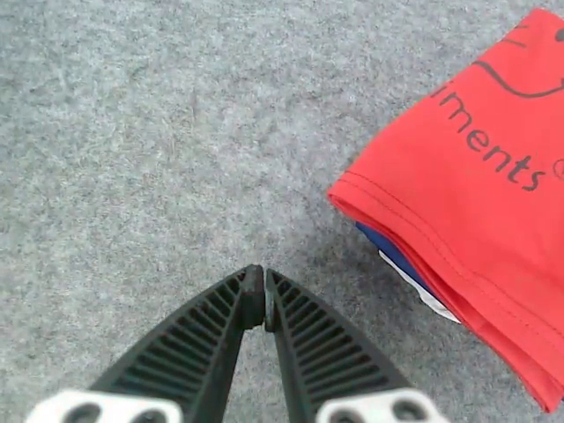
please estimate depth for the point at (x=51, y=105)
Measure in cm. roughly 21.4 centimeters
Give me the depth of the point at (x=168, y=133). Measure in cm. roughly 22.1 centimeters
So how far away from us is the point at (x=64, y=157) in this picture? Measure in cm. roughly 20.6 centimeters
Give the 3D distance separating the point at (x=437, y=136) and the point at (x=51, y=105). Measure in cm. roughly 20.6 centimeters
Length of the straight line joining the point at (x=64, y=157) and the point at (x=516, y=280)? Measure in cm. roughly 22.5 centimeters
